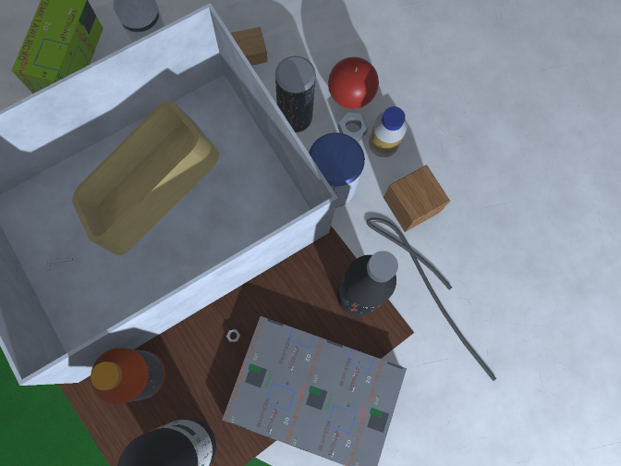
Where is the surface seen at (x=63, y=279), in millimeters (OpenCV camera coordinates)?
(-346, 65, 796)

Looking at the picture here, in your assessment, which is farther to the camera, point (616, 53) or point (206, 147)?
point (616, 53)

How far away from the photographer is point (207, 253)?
0.811m

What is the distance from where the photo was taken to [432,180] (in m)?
0.788

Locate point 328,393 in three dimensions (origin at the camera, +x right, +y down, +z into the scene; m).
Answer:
(0.024, 0.210, 0.748)

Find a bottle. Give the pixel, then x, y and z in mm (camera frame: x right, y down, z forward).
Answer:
(368, 283), at (63, 55, 624)

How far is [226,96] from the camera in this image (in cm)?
86.9

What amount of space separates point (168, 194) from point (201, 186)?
0.115 metres

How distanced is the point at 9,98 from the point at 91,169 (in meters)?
0.178

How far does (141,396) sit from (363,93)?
50.4 centimetres

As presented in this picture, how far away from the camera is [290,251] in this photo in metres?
0.786

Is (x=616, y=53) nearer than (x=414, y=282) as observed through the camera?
No

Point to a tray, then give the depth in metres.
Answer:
[140, 174], 0.802 metres

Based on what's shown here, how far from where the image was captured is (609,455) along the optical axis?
2.520ft

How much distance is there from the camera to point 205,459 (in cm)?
66.0

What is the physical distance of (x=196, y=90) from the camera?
34.27 inches

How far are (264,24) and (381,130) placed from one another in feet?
0.916

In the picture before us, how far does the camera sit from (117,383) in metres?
0.622

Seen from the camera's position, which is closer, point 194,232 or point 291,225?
point 291,225
